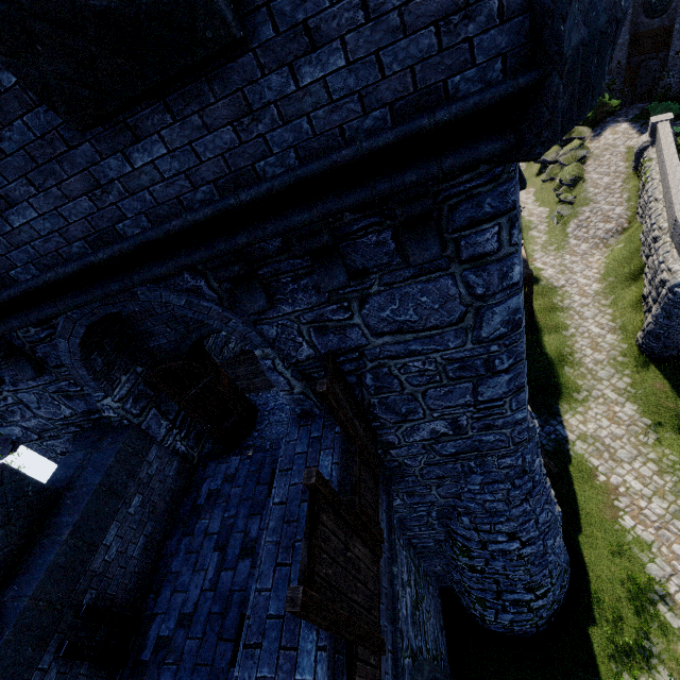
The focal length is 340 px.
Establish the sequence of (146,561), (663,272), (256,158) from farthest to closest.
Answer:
(663,272) → (146,561) → (256,158)

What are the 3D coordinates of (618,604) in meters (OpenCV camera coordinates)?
(8.47, 8.01, 10.32)

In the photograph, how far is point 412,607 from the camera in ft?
27.0

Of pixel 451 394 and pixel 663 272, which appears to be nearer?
pixel 451 394

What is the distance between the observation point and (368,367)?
15.9ft

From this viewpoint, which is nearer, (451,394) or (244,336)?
(244,336)

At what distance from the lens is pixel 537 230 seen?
24.5 metres

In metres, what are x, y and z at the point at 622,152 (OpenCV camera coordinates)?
(20.03, -13.32, 24.14)

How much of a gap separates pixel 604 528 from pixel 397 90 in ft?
49.9

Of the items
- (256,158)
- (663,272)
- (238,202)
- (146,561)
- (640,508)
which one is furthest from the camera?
(663,272)

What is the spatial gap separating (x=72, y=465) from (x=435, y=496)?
22.5 feet

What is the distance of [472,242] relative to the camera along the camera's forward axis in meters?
3.51

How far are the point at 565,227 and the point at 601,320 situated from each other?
345 inches

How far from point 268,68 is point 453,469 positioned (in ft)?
21.8

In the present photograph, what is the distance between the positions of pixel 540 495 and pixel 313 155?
26.4 ft

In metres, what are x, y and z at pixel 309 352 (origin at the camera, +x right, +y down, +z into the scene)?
(-0.42, 0.17, 4.70)

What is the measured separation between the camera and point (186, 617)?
4.91m

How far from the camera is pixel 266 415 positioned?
26.1 feet

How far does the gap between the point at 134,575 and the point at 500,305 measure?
6666 millimetres

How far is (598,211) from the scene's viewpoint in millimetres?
21969

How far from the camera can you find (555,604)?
999 cm

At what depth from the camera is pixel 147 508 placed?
5766 mm

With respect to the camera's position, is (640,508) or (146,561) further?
(640,508)
